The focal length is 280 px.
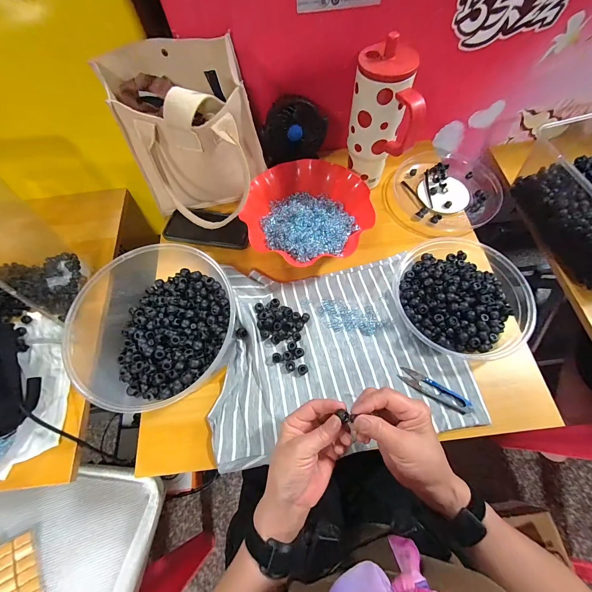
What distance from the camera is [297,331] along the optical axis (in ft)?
1.48

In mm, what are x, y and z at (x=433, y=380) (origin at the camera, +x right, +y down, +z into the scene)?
(204, 125, 415)

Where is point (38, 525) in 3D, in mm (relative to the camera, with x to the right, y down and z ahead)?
(-477, 425, 519)

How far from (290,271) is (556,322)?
2.502 ft

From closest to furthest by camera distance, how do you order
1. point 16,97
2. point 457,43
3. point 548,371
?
point 457,43 → point 16,97 → point 548,371

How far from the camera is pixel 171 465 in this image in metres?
0.39

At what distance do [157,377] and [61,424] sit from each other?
0.760ft

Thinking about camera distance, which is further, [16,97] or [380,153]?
[16,97]

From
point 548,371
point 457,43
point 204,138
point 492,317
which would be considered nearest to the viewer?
point 204,138

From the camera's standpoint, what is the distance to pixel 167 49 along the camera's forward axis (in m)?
0.44

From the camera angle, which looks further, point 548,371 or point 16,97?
point 548,371

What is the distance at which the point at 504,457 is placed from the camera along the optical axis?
2.736 feet

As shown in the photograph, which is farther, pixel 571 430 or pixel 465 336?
pixel 571 430

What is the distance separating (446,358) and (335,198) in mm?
346

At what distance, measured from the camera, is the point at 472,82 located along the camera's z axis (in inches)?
21.16

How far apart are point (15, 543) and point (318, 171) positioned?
2.895 feet

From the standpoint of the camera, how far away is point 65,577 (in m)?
0.50

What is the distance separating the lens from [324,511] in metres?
0.48

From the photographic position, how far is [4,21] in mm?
518

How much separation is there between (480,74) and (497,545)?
0.72m

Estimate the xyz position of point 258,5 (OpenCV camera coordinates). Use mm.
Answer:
(-57, -446, 430)

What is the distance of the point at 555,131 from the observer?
0.65m

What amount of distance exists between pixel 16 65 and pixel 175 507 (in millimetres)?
1117
